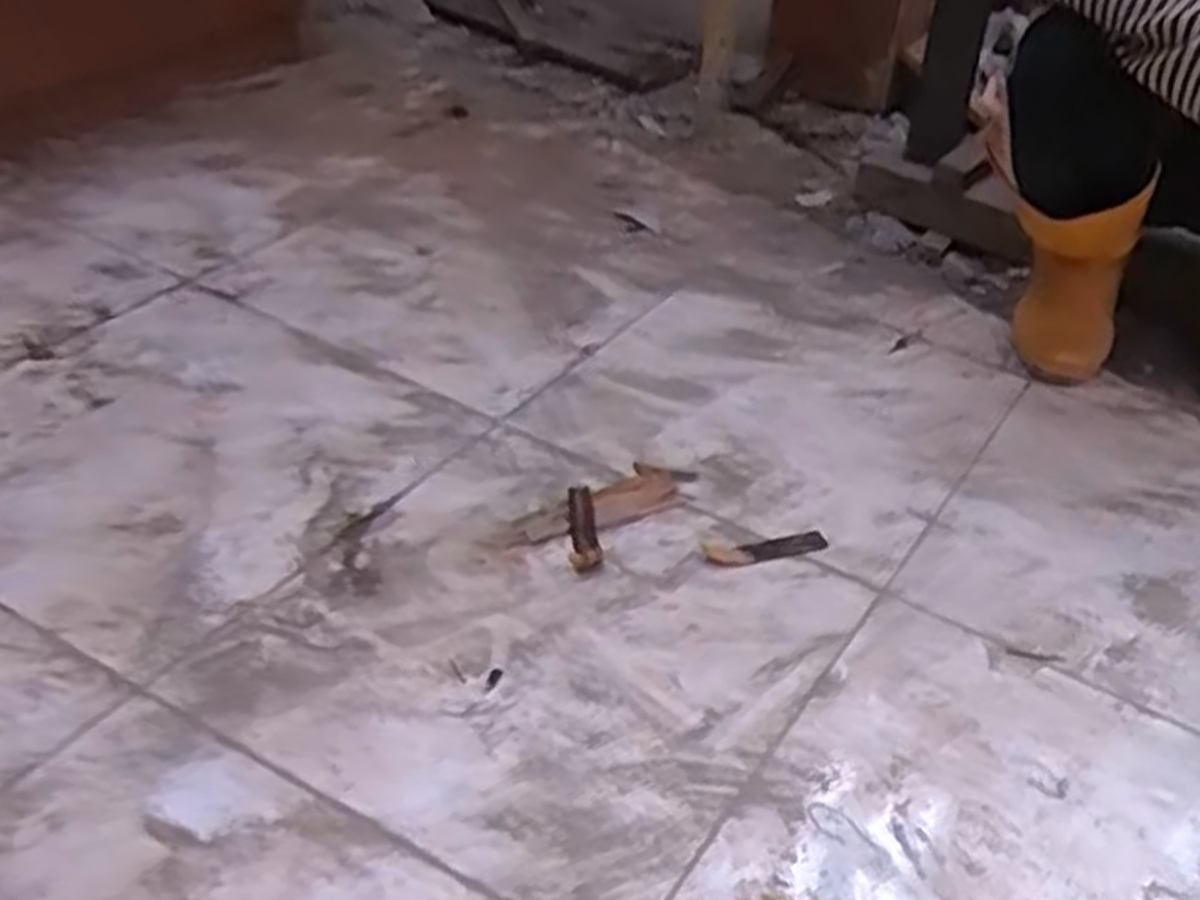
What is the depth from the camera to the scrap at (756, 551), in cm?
99.1
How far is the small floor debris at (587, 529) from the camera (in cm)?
97.3
